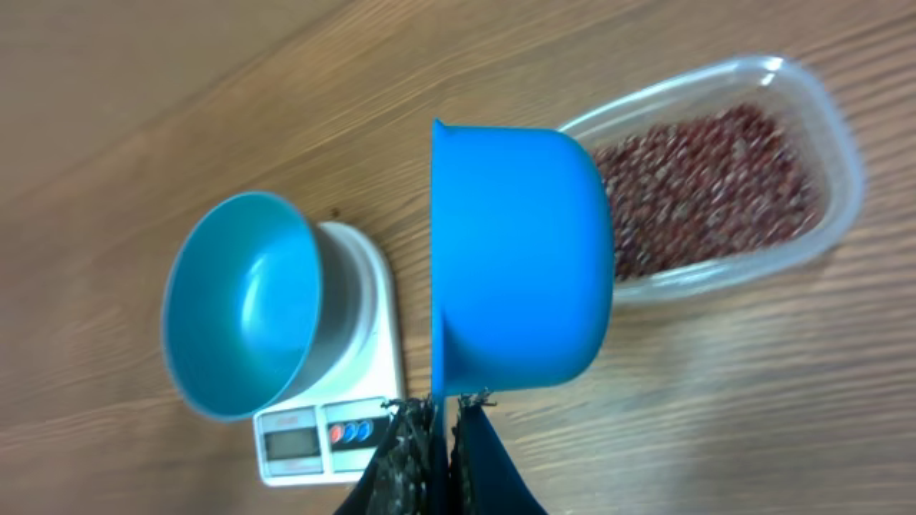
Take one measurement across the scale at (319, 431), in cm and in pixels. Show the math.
Physical span: about 20.5 cm
Edges: (302, 484), (380, 254)
Span in pixels = sqrt((380 - 302)^2 + (484 - 254)^2) = 243 px
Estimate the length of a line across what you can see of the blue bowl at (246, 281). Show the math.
Physical span: about 16.6 cm
Edges: (211, 415), (273, 195)
Span in pixels = sqrt((273 - 211)^2 + (415 - 195)^2) = 229 px
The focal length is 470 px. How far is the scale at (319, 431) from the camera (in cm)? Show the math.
Distance from the camera = focal length * physical span / span in pixels = 470 * 20.5 / 243 = 39.7 cm
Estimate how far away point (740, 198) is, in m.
0.26
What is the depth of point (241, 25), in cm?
51.7
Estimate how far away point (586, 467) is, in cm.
30.9
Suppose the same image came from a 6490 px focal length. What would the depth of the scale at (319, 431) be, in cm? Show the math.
Distance from the camera = focal length * physical span / span in pixels = 6490 * 20.5 / 243 = 547.5 cm
